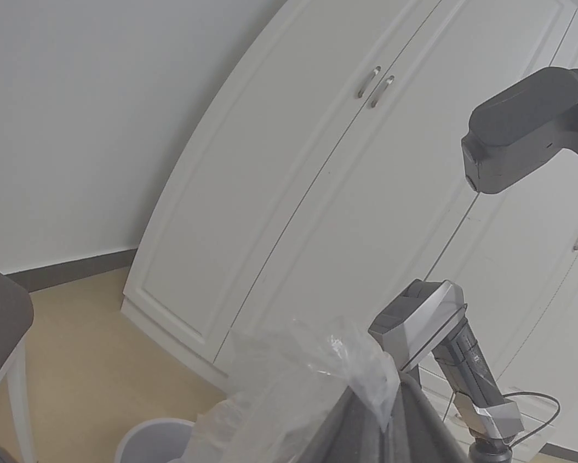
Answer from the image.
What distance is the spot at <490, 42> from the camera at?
57.5 cm.

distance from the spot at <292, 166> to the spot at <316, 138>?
9.9 cm.

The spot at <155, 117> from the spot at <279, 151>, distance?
48.0 cm.

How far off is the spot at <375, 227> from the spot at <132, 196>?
89.7 cm.

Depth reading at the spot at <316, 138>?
75.1 cm.

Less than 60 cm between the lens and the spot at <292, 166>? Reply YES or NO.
NO.

